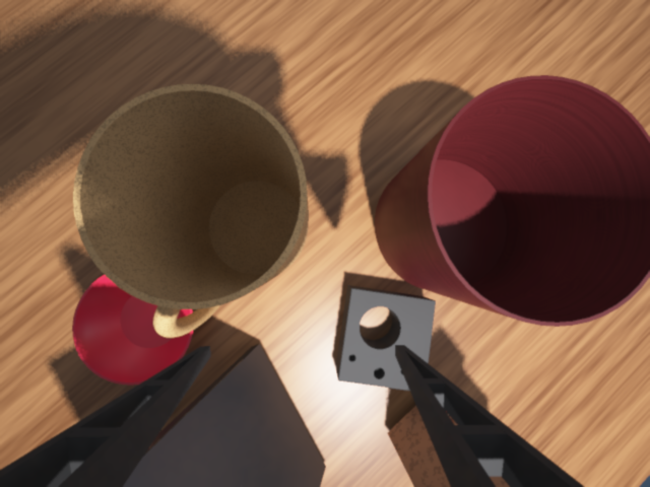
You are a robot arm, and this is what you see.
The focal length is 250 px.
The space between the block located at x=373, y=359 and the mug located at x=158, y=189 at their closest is 5.2 centimeters.
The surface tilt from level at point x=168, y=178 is 89 degrees.
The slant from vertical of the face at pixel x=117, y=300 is 48 degrees.
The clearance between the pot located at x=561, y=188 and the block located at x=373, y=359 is 0.6 centimeters.
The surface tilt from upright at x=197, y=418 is 22 degrees.
